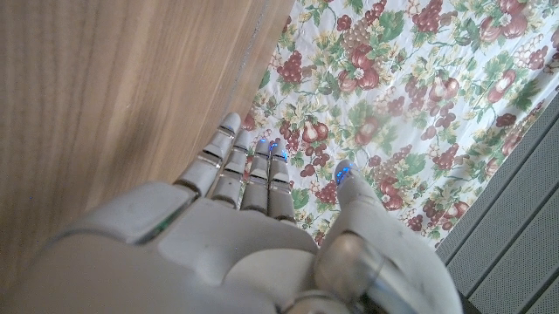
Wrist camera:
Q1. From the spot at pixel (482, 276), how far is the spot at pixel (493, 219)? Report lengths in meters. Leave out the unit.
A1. 0.326

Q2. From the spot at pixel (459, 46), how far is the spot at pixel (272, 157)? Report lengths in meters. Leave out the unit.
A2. 0.751

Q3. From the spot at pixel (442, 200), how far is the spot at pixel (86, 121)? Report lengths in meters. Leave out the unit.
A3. 0.925

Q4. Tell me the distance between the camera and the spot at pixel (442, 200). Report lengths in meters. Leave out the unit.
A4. 0.707

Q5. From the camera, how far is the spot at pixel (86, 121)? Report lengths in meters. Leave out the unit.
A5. 0.129

